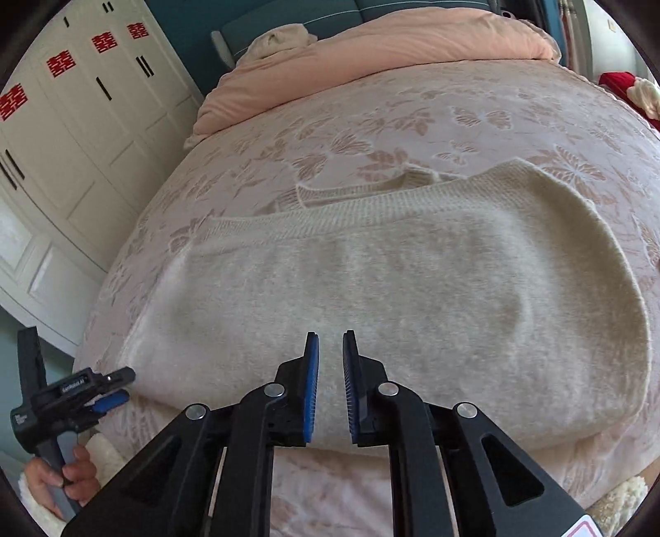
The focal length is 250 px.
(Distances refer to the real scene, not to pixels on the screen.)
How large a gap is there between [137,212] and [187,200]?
0.972 meters

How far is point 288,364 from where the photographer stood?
0.098 m

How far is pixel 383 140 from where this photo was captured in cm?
35.7

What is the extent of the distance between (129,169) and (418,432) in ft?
5.384

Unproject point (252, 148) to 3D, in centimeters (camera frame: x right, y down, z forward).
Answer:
(-19.0, -30.9, 53.9)

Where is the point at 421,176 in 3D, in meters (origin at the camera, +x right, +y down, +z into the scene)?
(0.099, -0.112, 0.256)

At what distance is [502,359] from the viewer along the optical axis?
0.127 m

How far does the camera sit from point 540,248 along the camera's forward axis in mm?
152

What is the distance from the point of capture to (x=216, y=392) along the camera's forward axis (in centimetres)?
17.4

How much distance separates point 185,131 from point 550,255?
2.056m

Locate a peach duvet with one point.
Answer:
(371, 46)

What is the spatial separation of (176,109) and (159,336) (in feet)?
6.288

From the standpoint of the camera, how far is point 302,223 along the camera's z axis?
276mm

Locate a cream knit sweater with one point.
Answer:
(392, 298)

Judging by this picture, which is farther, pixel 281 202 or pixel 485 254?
pixel 281 202

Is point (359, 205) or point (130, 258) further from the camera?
point (130, 258)

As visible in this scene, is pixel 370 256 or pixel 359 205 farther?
pixel 359 205

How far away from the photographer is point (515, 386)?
0.116 meters

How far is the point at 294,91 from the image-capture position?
70.3cm
